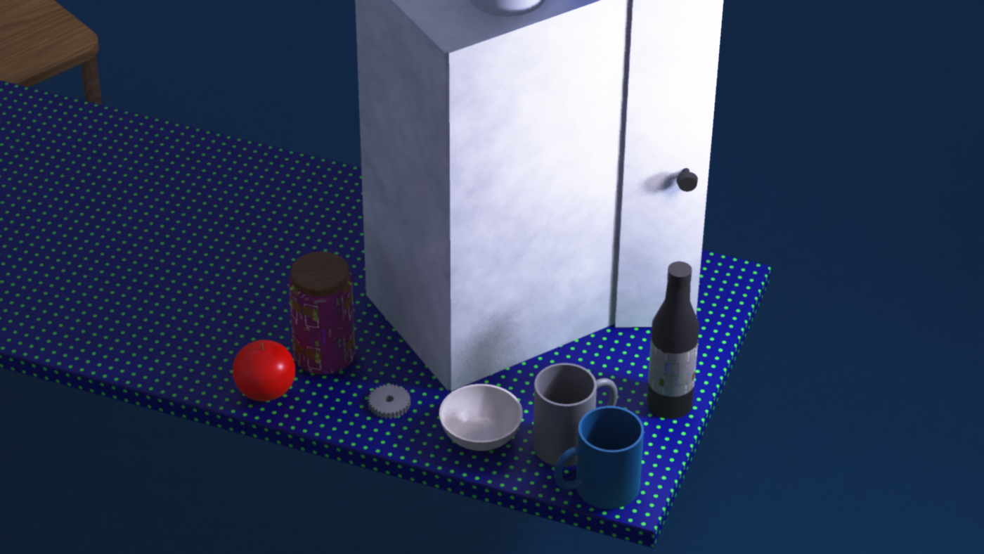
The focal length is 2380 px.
<question>whats closer to the camera the jar seen at column 322, row 313 or pixel column 968, row 185
(1) pixel column 968, row 185 (2) the jar seen at column 322, row 313</question>
<answer>2</answer>
<question>Which is the more distant of the mug seen at column 606, row 458 and pixel column 706, row 227?
(1) pixel column 706, row 227 (2) the mug seen at column 606, row 458</question>
<answer>1</answer>
<question>Estimate the camera's range to the bottle seen at column 673, row 348.
(1) 4.3 feet (2) 9.9 feet (3) 6.5 feet</question>
<answer>2</answer>
<question>Based on this photo, what's the distance between the bowl seen at column 481, row 416 and the jar seen at column 322, row 313?
(1) 0.8 feet (2) 1.5 feet (3) 0.4 feet</question>
<answer>1</answer>
<question>In terms of depth, which comes first from the camera: pixel column 711, row 185 or pixel column 602, row 497?
(1) pixel column 711, row 185 (2) pixel column 602, row 497</question>
<answer>2</answer>
<question>What is the depth value of the bowl seen at column 481, row 416?
(1) 107.5 feet (2) 22.2 feet (3) 48.9 feet (4) 10.1 feet</question>
<answer>4</answer>
